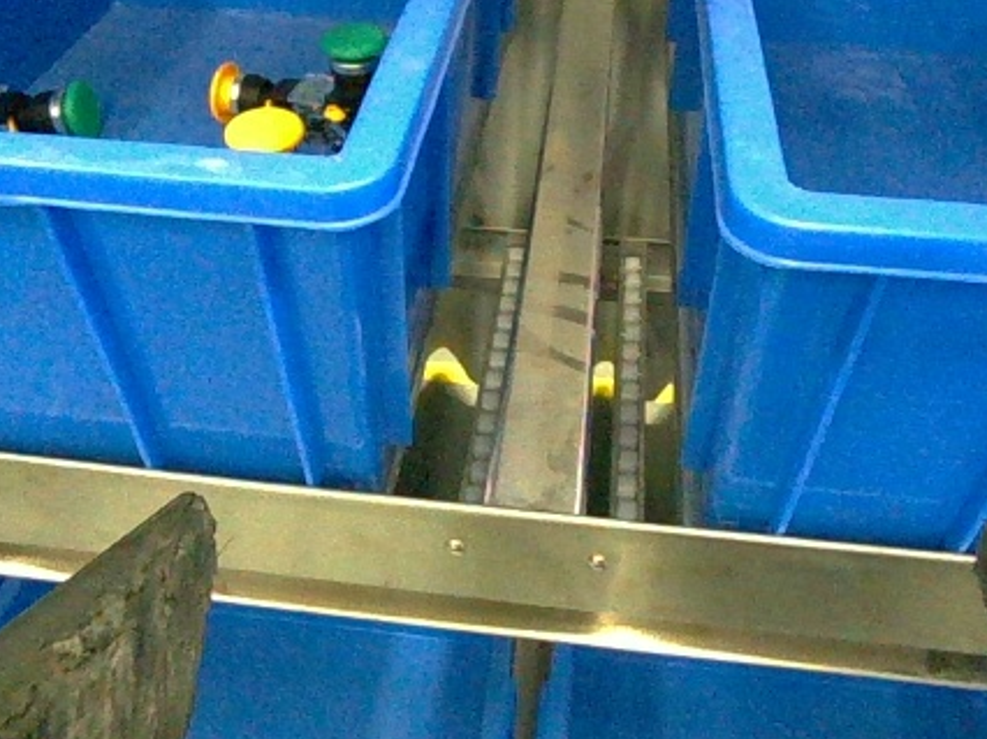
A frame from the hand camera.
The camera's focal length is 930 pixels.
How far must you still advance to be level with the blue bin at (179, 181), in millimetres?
173mm along the approach axis.
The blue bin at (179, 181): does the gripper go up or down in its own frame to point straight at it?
You'd move down.
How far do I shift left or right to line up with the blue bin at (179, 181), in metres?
Best guess: 0.101m to the left.
